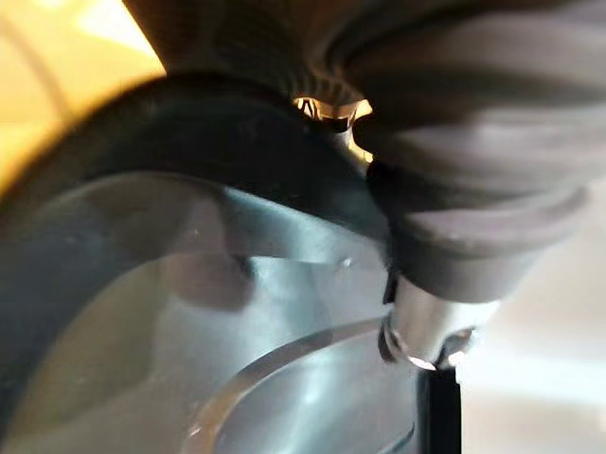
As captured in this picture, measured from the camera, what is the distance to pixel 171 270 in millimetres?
107

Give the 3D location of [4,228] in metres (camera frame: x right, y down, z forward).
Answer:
(-0.098, -0.003, 0.089)

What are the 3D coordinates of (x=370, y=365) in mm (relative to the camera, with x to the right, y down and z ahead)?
(26, 56, 123)

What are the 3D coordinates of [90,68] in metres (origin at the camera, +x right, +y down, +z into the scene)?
(-0.073, -0.056, 0.094)

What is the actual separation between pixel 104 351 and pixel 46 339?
1.7 cm

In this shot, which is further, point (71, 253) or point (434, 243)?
point (71, 253)

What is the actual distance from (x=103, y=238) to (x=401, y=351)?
0.359 feet

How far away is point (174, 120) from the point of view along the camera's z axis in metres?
0.099

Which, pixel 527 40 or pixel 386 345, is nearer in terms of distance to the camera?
pixel 527 40

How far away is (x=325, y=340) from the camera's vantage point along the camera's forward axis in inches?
4.58

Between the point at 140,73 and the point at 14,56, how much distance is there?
37 millimetres

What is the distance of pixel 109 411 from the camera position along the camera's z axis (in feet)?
0.299

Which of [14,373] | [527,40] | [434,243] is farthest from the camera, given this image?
[14,373]

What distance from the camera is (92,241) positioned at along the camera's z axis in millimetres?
98

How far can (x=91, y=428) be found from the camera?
0.110m

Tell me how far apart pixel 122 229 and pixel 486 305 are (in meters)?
0.117

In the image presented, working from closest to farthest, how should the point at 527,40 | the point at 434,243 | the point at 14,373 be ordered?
the point at 527,40 < the point at 434,243 < the point at 14,373

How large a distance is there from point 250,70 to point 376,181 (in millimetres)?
57

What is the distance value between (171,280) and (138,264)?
13 millimetres

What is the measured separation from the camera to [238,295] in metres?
0.111

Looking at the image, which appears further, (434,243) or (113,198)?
(113,198)

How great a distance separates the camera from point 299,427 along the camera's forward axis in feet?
0.356

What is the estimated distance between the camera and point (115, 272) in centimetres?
10.1
